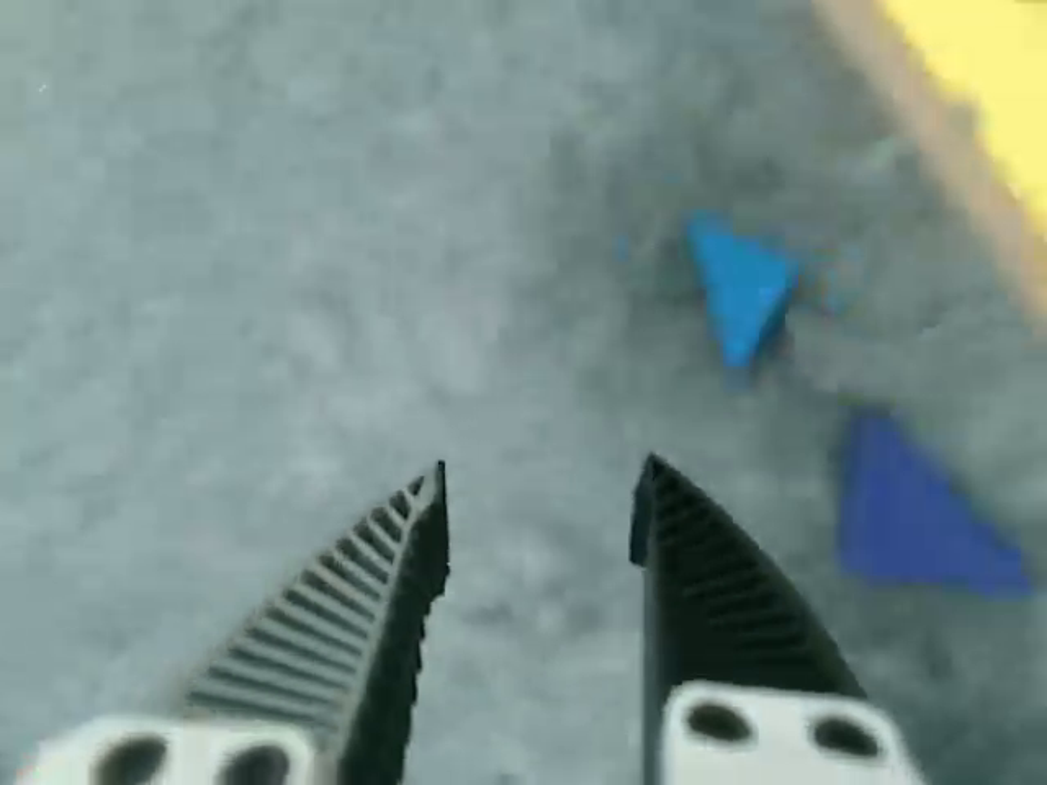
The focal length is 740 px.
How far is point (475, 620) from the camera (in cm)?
23.0
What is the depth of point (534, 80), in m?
0.230
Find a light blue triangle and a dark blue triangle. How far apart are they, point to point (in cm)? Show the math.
Light blue triangle: at (741, 285), depth ≈ 20.7 cm
Dark blue triangle: at (908, 515), depth ≈ 19.7 cm
Gap across the image ≈ 7.5 cm
Depth gap = 20.7 − 19.7 = 1.0 cm
Straight-line distance = √(gap across the image² + depth gap²) = √(7.5² + 1.0²) = 7.6 cm
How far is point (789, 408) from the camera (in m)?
0.211
